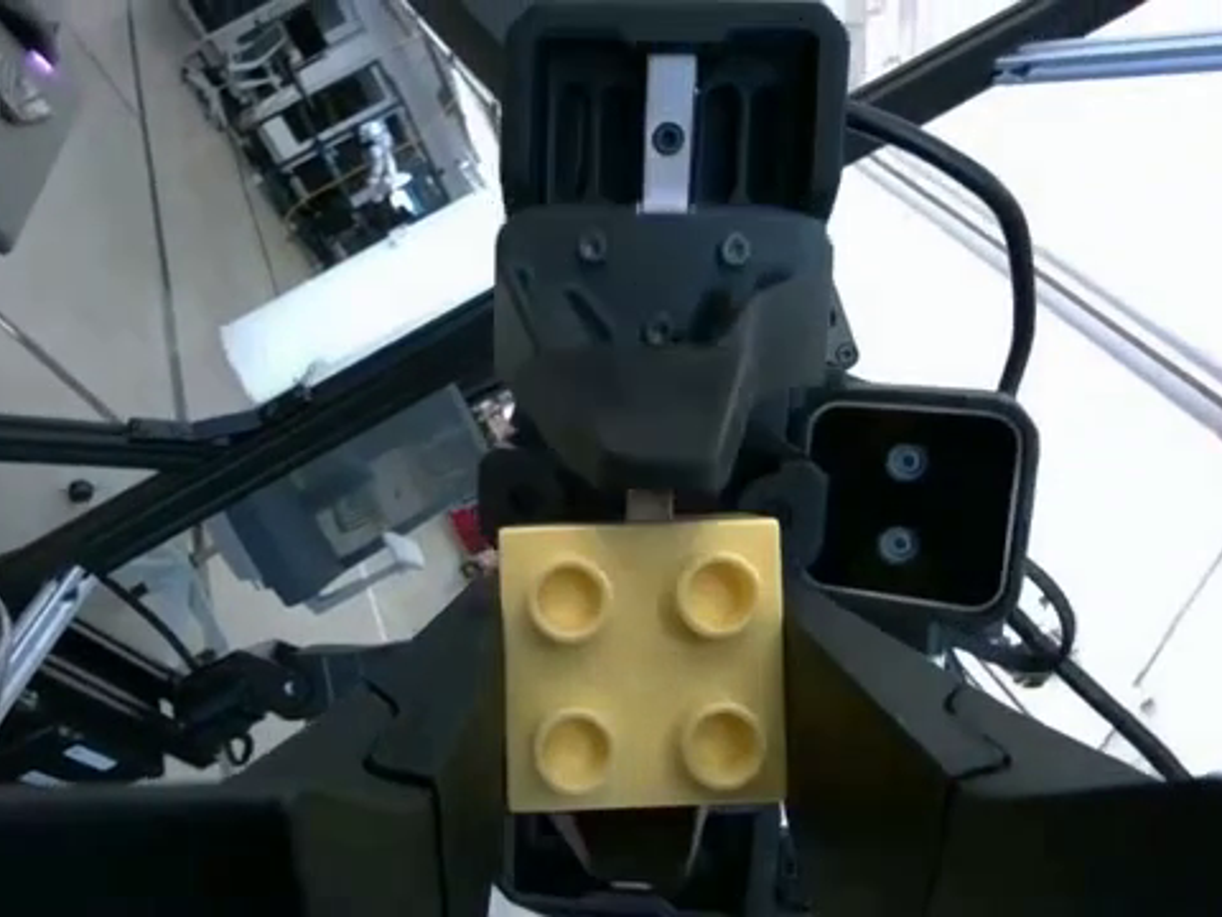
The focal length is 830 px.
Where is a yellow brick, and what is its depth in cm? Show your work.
Pixel: (642, 599)
Opposite edges: (638, 523), (648, 806)
Size in the image = √((648 - 638)² + (806 - 523)²) = 283 px
Physical size ≈ 3.1 cm
Distance = focal length × physical size / size in the image = 830 × 3.1 / 283 = 9.1 cm
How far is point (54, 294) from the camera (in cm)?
278.8
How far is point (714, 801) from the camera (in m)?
0.092
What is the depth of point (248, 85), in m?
4.718
